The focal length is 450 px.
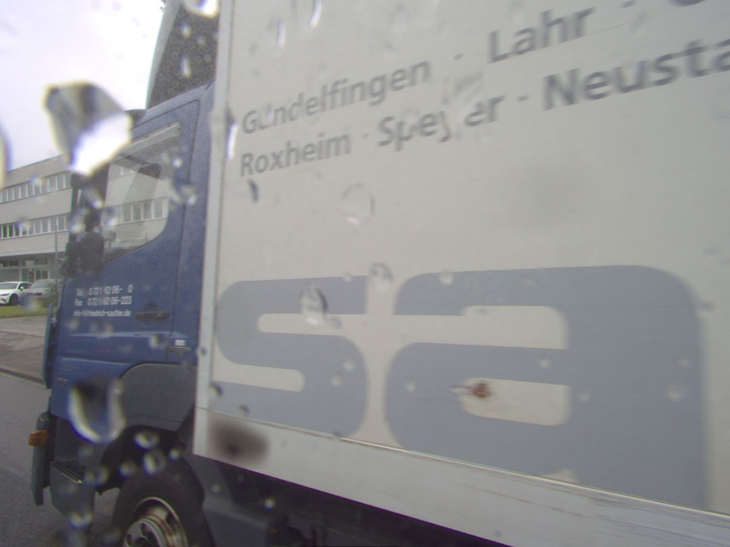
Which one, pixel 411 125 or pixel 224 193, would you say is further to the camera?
pixel 224 193

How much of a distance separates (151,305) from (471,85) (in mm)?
1663

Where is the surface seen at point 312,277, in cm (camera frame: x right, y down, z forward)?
(-20, 1, 168)

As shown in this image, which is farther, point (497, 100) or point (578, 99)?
point (497, 100)

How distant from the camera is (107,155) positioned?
2288 millimetres

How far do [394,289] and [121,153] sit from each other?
1959mm

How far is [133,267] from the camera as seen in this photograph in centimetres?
219

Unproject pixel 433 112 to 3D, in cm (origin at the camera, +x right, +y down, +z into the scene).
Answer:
(19, -43, 127)

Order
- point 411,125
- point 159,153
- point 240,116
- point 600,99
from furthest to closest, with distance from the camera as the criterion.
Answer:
point 159,153
point 240,116
point 411,125
point 600,99

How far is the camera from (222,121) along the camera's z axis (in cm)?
157

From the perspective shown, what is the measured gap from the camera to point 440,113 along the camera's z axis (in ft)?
4.43

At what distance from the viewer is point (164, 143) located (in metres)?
2.48

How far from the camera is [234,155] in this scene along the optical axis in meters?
1.45

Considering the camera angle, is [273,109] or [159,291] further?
[159,291]

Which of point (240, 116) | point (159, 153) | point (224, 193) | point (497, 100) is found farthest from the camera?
point (159, 153)

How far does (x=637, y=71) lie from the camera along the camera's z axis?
126 cm

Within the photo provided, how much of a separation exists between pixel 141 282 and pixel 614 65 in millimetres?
2053

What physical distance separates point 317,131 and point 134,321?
4.60 ft

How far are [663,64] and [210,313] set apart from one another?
1.72m

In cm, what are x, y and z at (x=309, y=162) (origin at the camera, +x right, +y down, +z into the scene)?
(-17, -33, 138)

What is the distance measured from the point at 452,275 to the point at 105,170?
201cm

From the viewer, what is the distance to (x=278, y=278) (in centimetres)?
139

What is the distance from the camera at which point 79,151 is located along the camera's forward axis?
2332 millimetres
